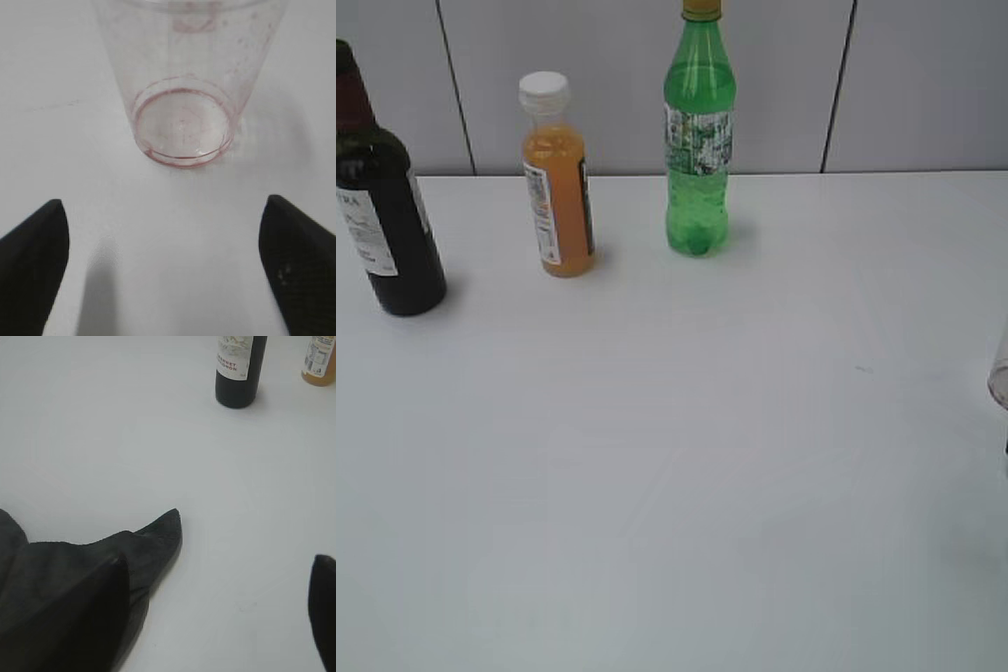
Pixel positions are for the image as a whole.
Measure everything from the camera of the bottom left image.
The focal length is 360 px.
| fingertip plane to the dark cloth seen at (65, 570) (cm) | 15.1 |
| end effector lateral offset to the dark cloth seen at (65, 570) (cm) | 12.4 left |
